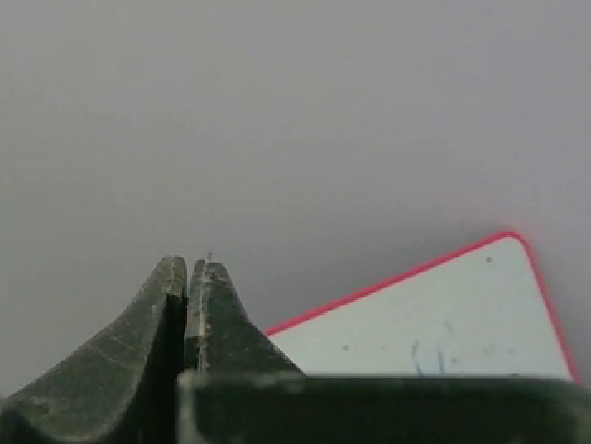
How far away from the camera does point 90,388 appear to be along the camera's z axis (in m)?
0.079

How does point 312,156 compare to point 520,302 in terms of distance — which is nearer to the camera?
point 312,156

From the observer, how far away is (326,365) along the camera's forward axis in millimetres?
623

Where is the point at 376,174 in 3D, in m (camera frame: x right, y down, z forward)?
(0.075, -0.046, 0.698)

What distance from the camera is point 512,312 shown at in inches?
28.52

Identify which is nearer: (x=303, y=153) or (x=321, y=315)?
(x=321, y=315)

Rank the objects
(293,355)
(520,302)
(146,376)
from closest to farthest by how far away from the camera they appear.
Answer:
(146,376)
(293,355)
(520,302)

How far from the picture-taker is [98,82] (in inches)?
24.95

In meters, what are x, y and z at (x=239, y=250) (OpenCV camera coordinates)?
(-0.059, 0.029, 0.735)

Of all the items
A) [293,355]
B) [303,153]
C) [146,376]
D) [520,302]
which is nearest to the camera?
[146,376]

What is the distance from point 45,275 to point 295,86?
1.084 ft

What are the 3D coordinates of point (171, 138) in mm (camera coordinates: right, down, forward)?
(-118, -79, 666)

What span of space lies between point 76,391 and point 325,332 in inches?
21.91

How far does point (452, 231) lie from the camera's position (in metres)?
0.736

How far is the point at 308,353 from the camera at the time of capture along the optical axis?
617 millimetres

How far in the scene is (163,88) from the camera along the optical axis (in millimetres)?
641

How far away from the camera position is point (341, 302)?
639mm

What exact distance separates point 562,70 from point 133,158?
1.301ft

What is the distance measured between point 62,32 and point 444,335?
0.441 m

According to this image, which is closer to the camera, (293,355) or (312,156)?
(293,355)

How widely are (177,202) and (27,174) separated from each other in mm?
150

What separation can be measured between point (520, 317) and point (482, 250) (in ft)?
0.247

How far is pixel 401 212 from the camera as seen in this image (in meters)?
0.722
